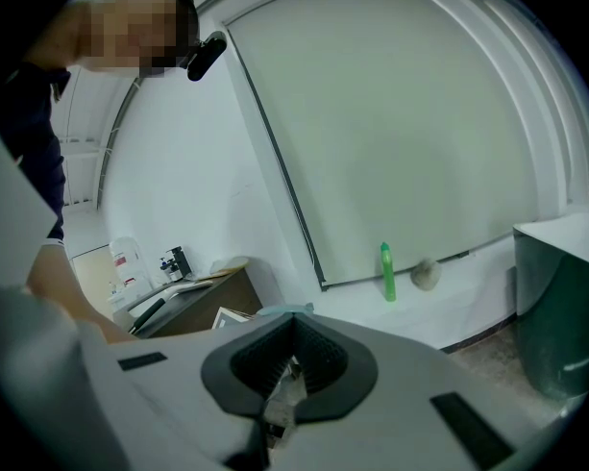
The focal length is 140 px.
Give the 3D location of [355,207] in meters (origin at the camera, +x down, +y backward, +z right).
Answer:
(-0.124, -0.600, 0.268)

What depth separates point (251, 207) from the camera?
0.502 meters

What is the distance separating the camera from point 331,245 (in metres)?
0.675

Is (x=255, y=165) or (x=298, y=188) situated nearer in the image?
(x=255, y=165)

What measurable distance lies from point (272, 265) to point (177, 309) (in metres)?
0.343

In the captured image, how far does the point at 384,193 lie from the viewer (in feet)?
1.803

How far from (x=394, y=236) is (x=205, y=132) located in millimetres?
950

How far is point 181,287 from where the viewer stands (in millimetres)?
438

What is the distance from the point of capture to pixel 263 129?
59.4cm

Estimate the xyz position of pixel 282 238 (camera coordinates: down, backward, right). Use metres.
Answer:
(0.012, -0.498, -0.040)

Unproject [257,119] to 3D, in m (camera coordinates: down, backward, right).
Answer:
(-0.538, -0.558, -0.168)

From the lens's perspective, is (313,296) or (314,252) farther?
(314,252)

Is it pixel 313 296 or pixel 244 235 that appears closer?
pixel 244 235

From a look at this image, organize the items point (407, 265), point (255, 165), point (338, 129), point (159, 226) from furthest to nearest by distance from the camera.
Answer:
point (159, 226) > point (407, 265) > point (338, 129) > point (255, 165)

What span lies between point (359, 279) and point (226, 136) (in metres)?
0.874

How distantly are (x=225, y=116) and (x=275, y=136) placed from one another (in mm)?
244

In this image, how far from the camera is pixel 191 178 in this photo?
556 mm

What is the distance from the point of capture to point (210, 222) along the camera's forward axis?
576 millimetres

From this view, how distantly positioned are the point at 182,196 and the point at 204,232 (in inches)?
8.98

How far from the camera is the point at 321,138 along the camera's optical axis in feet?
1.839

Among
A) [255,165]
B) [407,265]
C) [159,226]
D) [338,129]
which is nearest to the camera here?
[255,165]

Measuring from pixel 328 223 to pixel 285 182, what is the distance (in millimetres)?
274

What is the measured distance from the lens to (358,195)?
58.3cm
